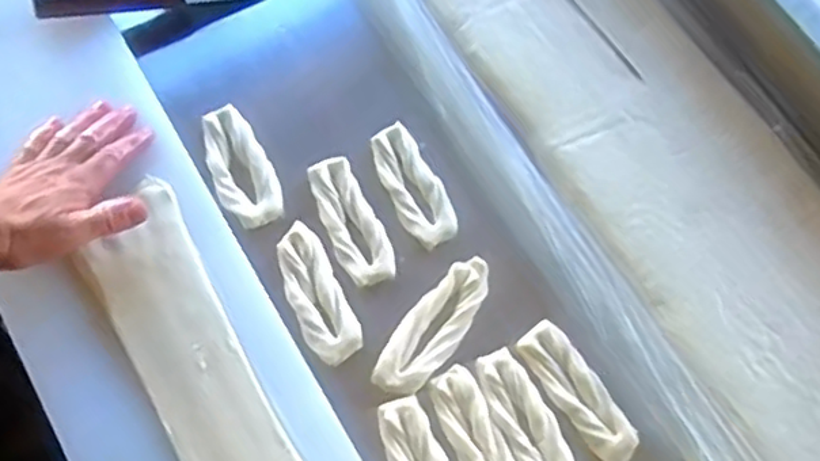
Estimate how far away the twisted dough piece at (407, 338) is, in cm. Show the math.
Opposite edges: (483, 259), (384, 390)
True size: about 12.3 cm
Apparent size = sqrt((483 - 384)^2 + (390 - 259)^2) = 164 px
Focal length: about 800 px
Depth = focal length * true size / apparent size = 800 * 12.3 / 164 = 60.0 cm
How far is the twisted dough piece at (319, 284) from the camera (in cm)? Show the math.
Opposite edges: (285, 234), (345, 360)
True size: about 10.5 cm
Apparent size = sqrt((345 - 285)^2 + (360 - 234)^2) = 140 px
Depth = focal length * true size / apparent size = 800 * 10.5 / 140 = 60.0 cm
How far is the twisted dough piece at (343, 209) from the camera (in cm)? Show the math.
Opposite edges: (324, 159), (376, 283)
True size: about 10.4 cm
Apparent size = sqrt((376 - 324)^2 + (283 - 159)^2) = 134 px
Depth = focal length * true size / apparent size = 800 * 10.4 / 134 = 62.1 cm
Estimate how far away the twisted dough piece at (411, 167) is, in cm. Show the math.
Opposite edges: (384, 129), (442, 243)
True size: about 10.1 cm
Apparent size = sqrt((442 - 384)^2 + (243 - 129)^2) = 128 px
Depth = focal length * true size / apparent size = 800 * 10.1 / 128 = 63.1 cm
